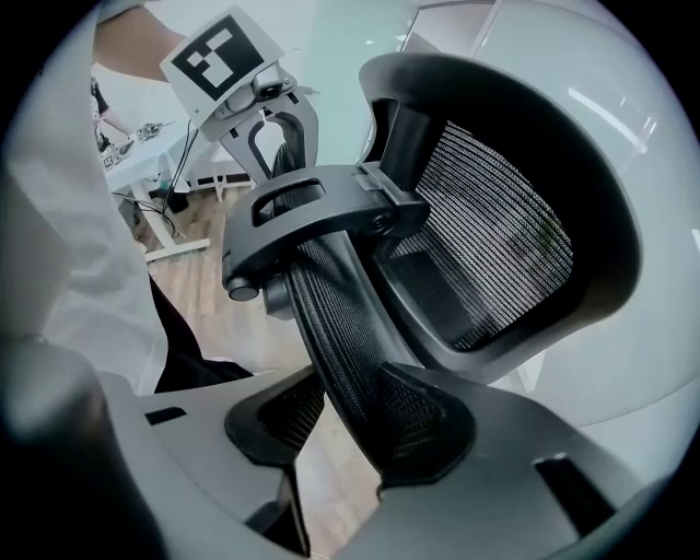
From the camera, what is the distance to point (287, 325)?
2.760ft

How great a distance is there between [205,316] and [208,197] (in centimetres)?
116.4

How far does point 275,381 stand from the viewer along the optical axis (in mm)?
67

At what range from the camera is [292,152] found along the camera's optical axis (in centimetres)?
16.8

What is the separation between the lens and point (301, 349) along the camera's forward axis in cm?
79.3

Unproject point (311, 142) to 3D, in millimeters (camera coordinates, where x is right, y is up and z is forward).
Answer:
(-47, 164, 161)

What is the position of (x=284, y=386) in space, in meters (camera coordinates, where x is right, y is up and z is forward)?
(-0.030, -0.049, 0.064)

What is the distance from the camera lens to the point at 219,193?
110.9 centimetres

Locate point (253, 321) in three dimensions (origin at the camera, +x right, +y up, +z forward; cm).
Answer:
(-52.2, -22.3, 79.4)

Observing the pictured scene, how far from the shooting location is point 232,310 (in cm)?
78.1

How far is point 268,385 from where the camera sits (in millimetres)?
62

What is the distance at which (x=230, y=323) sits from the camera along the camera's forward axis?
2.436ft

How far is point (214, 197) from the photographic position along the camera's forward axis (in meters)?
1.155

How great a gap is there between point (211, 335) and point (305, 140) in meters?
0.958
